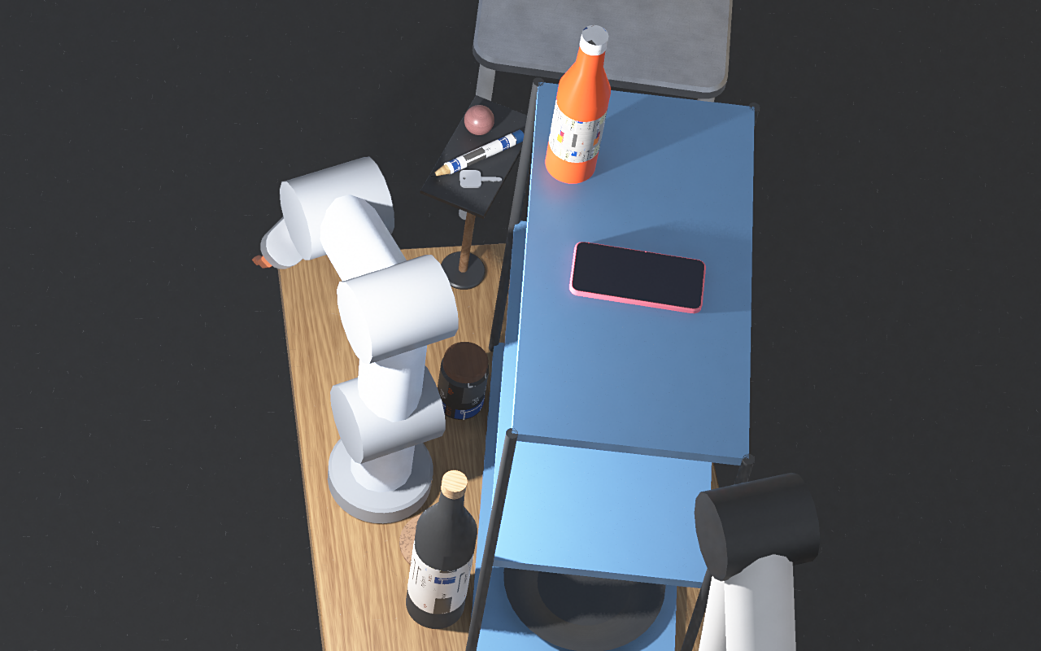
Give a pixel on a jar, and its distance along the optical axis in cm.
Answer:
[463, 380], 360.1 cm

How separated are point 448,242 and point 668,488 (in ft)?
5.71

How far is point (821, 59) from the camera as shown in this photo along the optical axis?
5.33 m

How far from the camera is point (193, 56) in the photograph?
5170mm

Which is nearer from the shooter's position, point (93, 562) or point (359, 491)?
point (359, 491)

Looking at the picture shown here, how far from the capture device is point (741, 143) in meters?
3.27

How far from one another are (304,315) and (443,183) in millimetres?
318

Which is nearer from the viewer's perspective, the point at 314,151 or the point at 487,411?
the point at 487,411

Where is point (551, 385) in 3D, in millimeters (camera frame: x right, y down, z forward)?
(35, 67, 3040)

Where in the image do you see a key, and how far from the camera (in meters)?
[474,179], 3.577 meters

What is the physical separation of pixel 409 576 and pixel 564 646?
21.6 centimetres

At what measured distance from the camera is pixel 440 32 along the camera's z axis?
5.27 meters

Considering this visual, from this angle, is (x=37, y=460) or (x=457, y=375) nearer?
(x=457, y=375)

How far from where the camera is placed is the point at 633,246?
3163 millimetres

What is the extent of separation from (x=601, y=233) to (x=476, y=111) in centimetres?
48.7

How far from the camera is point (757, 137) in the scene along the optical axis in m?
5.20

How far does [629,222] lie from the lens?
10.440ft

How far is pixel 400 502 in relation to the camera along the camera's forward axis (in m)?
3.56

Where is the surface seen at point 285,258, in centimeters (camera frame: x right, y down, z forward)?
(-30.7, -8.8, 356.2)
